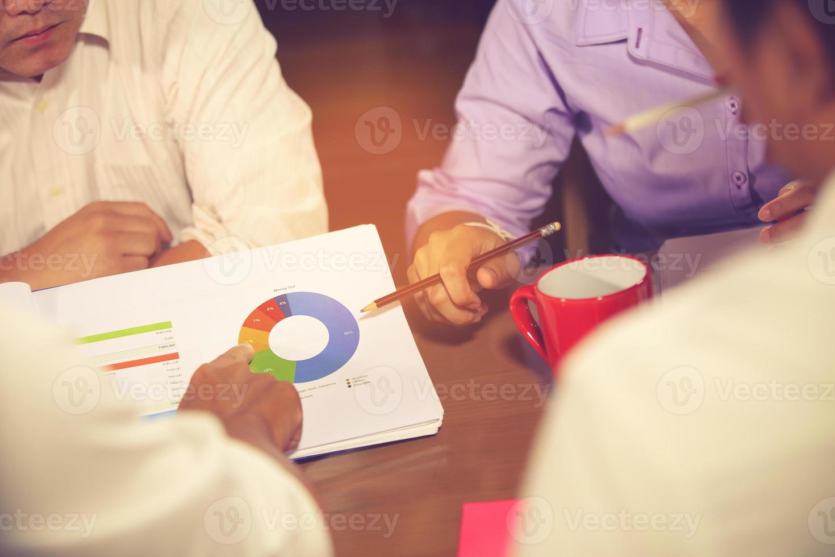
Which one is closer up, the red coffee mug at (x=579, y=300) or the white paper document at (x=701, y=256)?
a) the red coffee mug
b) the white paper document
a
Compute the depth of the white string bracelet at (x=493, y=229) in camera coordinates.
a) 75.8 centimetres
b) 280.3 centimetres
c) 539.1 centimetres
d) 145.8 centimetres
a
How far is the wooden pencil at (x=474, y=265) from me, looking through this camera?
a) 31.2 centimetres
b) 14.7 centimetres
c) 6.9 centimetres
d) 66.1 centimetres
d
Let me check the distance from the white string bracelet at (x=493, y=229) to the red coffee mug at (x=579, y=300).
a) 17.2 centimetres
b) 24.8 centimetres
b
